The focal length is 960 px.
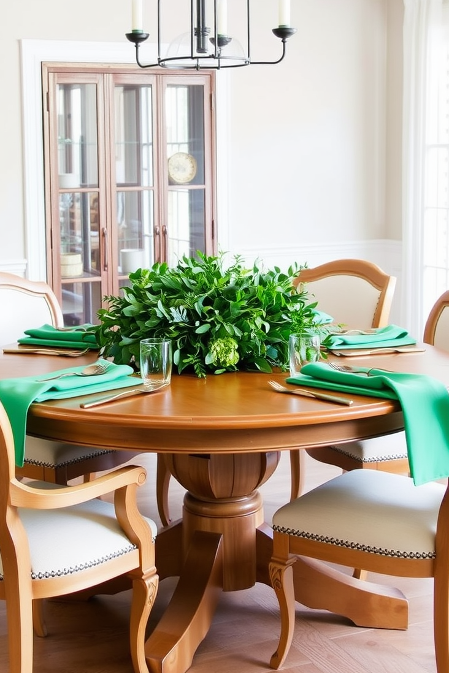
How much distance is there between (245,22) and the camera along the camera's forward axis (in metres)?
5.44

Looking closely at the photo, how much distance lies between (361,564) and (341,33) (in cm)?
417

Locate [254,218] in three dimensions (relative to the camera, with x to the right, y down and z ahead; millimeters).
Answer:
(180, -701, 5696)

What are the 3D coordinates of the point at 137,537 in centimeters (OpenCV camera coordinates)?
(-21, 49, 231)

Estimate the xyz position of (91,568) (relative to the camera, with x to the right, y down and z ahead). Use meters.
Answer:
(-0.31, 0.54, 2.22)

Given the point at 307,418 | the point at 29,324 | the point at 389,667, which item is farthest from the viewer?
the point at 29,324

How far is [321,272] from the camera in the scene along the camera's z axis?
3.96 meters

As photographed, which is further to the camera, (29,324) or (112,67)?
(112,67)

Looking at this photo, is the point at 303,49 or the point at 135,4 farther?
the point at 303,49

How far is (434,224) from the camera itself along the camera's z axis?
5.61 m

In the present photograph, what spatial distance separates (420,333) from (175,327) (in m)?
3.34

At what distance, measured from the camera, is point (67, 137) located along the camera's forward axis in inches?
204

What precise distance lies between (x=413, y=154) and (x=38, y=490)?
13.2 feet

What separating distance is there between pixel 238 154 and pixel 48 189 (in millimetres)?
1156

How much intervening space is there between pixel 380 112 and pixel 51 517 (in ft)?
14.1

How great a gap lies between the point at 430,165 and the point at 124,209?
1.79m

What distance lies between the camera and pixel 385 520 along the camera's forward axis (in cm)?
234

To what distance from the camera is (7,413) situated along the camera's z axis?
7.49ft

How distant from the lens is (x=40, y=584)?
7.12 feet

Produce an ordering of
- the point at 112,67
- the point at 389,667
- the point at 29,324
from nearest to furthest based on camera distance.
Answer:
the point at 389,667
the point at 29,324
the point at 112,67

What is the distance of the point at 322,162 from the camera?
584cm

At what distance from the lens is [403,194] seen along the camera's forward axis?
567cm

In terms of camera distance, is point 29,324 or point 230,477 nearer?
point 230,477
